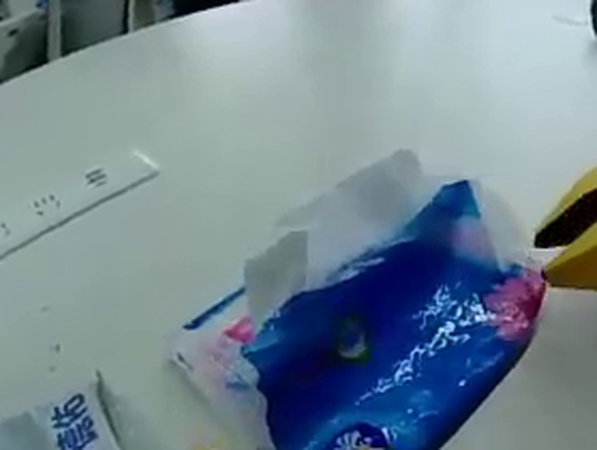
Point (x=364, y=211) and the tissue pack at (x=394, y=346) sit about 5.3 centimetres from each other.
The 3D distance between point (x=484, y=20) and point (x=277, y=301) comes to 73.0 centimetres.
In this image, the depth of point (x=364, y=211) is roughly 17.6 centimetres.
The estimated depth of the tissue pack at (x=394, y=346) from the camera is 16.1 centimetres.
